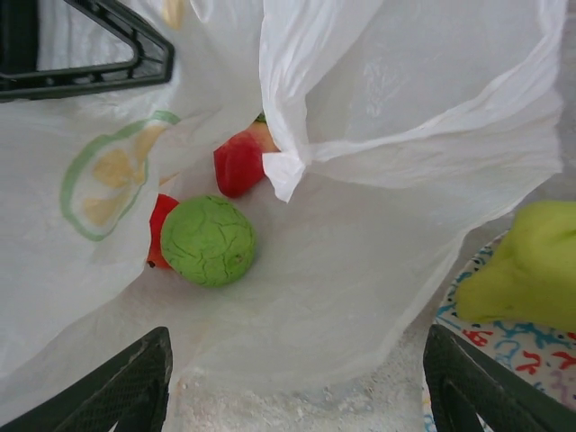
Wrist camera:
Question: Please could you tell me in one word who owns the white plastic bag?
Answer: Unknown

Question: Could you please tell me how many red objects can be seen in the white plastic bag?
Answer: There are two red objects visible in the bag.

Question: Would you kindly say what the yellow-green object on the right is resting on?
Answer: It is resting on a colourful patterned surface.

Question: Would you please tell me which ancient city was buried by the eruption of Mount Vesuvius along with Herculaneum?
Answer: The city was Pompeii, buried in AD 79.

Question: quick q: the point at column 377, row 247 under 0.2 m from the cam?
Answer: no

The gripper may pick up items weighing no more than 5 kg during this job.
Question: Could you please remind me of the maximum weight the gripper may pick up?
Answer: No more than 5 kg.

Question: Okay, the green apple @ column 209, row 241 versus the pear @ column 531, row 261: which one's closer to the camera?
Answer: pear

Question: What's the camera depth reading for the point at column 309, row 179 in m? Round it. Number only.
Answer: 0.31

